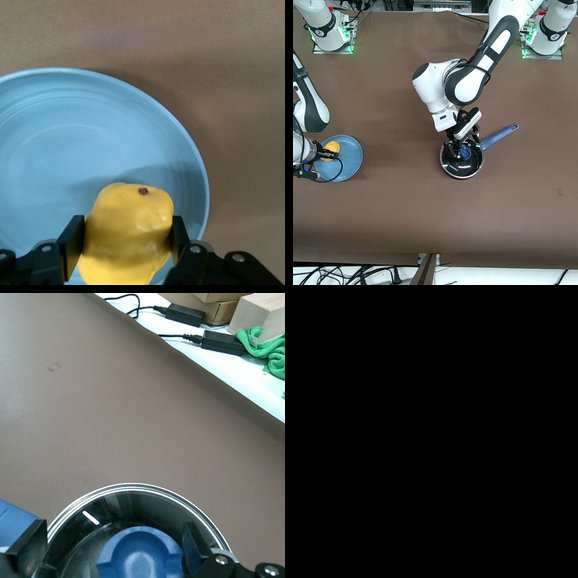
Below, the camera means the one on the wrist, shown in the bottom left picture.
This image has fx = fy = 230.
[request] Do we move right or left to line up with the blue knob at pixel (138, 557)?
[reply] Right
